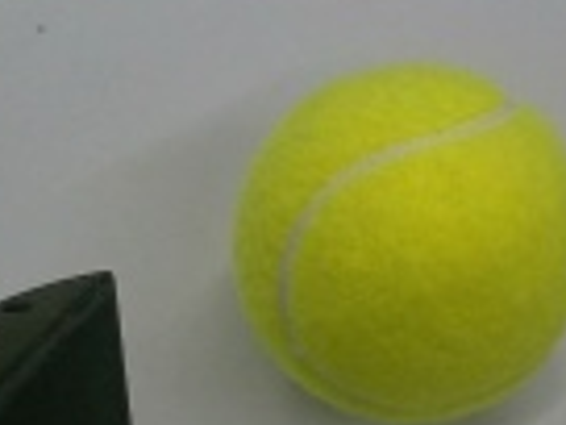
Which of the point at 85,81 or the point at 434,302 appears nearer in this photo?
the point at 434,302

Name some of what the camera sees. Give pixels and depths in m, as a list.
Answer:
- tennis ball [414,239]: 0.138 m

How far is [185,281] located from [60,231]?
0.029 metres

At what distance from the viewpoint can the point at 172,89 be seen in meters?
0.225

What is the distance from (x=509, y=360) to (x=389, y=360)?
0.067 feet

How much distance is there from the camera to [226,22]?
236 millimetres

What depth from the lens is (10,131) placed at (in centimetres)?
21.5

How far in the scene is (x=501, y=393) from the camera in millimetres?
153

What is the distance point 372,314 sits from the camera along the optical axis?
14.1 centimetres

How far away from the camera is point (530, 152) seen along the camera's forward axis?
0.485ft

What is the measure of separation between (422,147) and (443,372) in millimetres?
36

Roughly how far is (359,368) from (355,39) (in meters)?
0.115

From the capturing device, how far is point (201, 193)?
21.1cm

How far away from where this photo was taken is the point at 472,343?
141mm

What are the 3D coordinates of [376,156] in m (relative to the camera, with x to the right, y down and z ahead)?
(0.015, -0.009, 0.144)

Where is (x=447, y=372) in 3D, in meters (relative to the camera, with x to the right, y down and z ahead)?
(0.027, 0.026, 0.144)

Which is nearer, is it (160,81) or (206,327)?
(206,327)

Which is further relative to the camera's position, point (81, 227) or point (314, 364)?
point (81, 227)
